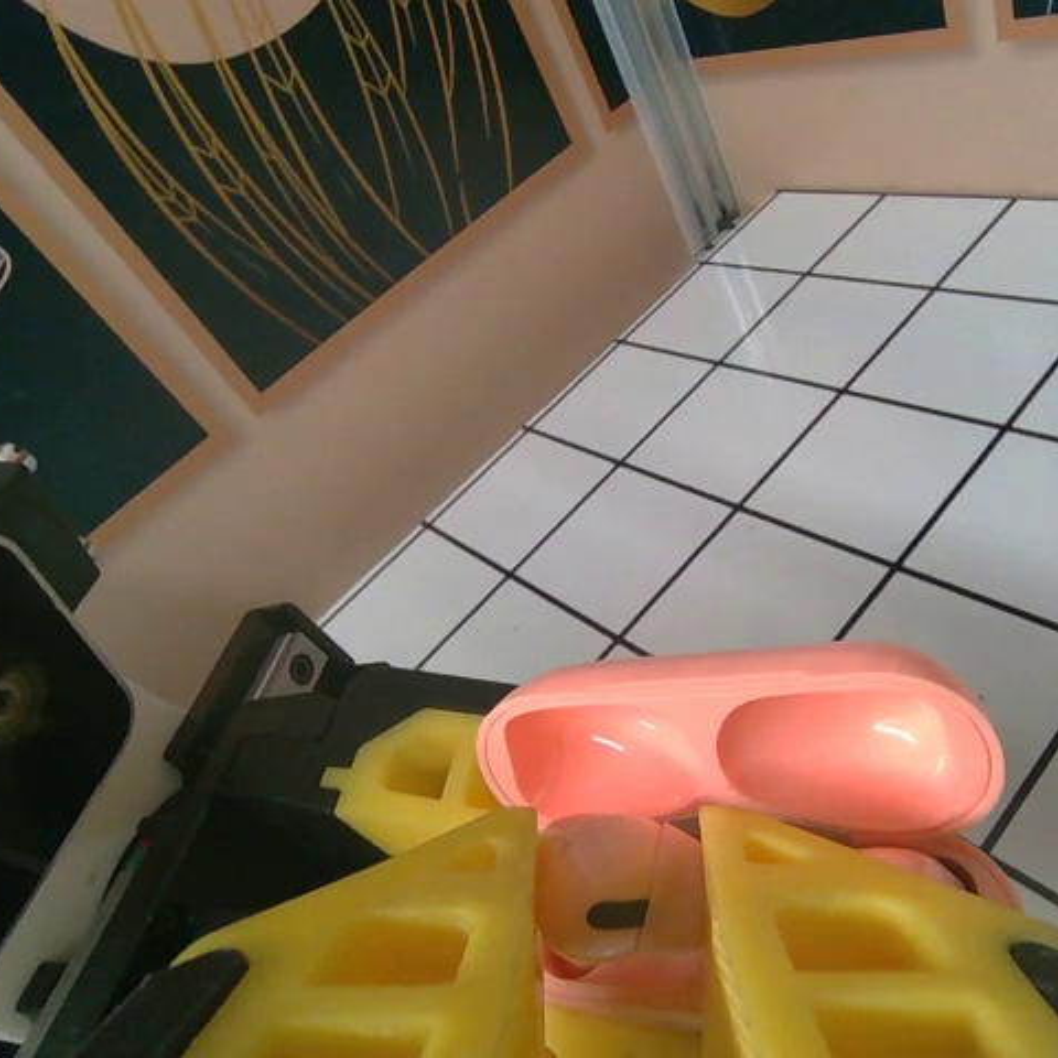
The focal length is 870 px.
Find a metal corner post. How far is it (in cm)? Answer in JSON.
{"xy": [677, 124], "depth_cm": 70.6}
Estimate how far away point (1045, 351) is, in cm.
46.3
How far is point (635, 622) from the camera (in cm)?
45.3
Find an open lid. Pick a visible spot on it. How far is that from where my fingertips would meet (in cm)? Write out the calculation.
Where the fingertips would meet: at (620, 859), depth ≈ 9.3 cm
Open lid: at (748, 750), depth ≈ 9.6 cm
Ahead = object depth − fingertip depth = 9.6 − 9.3 = 0.3 cm
Right of the fingertips ≈ 1.4 cm
Down from the fingertips ≈ -1.1 cm
Straight-line distance = √(ahead² + right² + down²) = √(0.3² + 1.4² + (-1.1)²) = 1.8 cm
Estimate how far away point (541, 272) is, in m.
0.687
